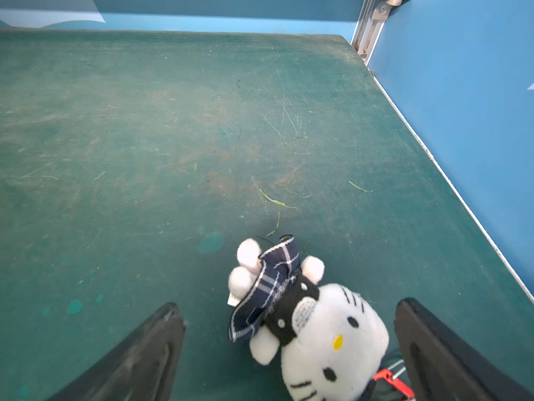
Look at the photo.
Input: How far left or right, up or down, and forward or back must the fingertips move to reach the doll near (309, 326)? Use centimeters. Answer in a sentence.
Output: Expressed in the hand's own frame, the displacement to the doll near (309, 326) is 0.9 centimetres to the right, 2.7 centimetres down and 1.5 centimetres forward.
